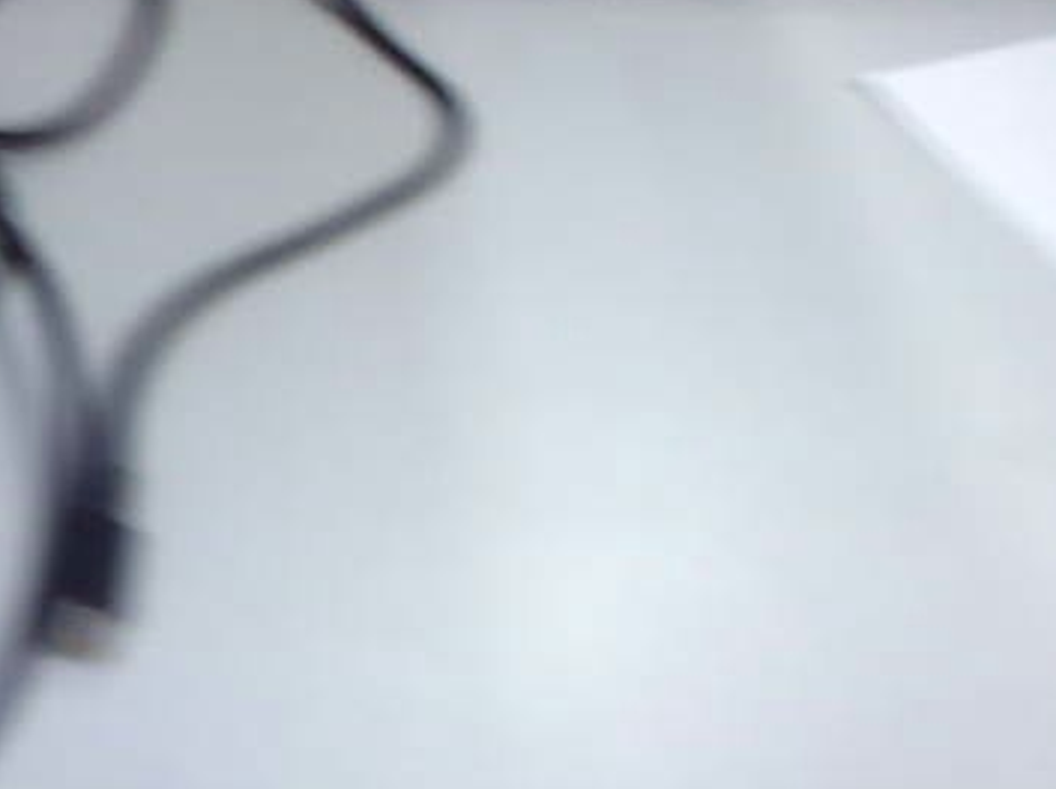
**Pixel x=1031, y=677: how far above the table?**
0.0 cm

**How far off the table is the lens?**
18.9 cm

